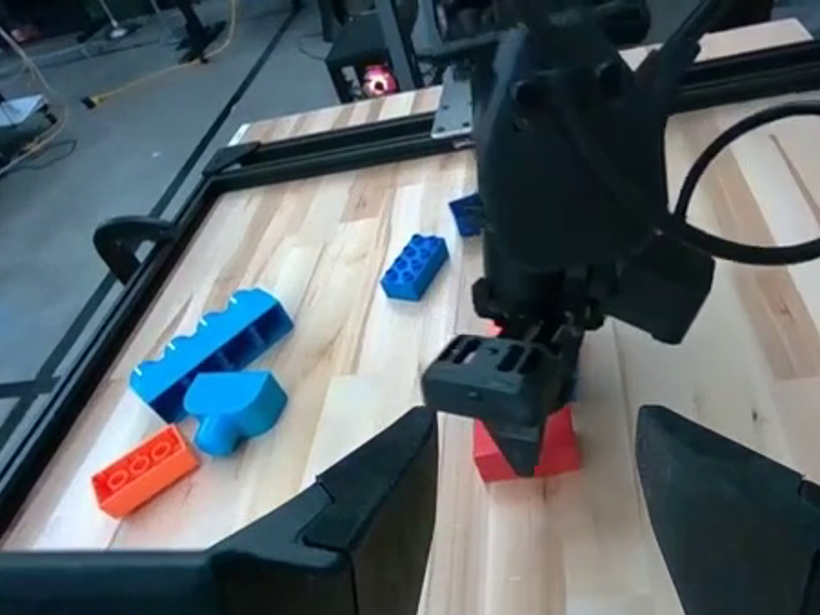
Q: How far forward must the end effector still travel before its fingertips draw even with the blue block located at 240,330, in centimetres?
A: That'd be 35.3 cm.
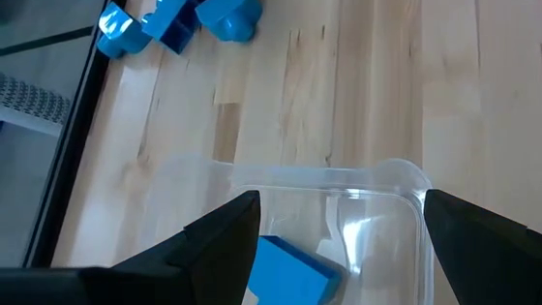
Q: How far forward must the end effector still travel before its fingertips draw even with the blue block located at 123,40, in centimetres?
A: That'd be 31.1 cm.
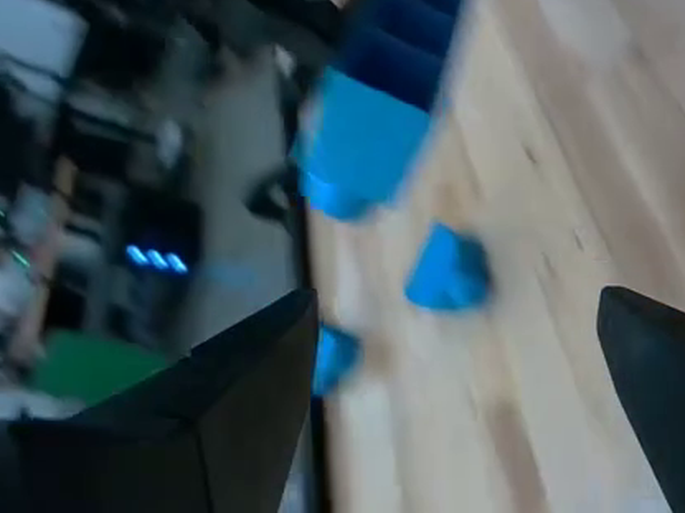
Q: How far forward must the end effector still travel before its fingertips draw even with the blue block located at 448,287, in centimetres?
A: That'd be 25.4 cm.
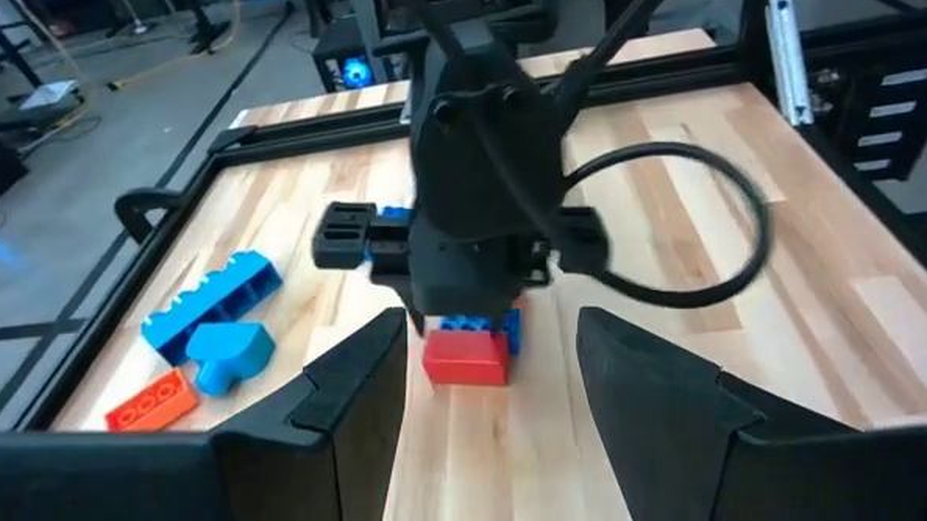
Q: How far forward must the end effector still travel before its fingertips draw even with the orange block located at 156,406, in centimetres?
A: That'd be 24.2 cm.
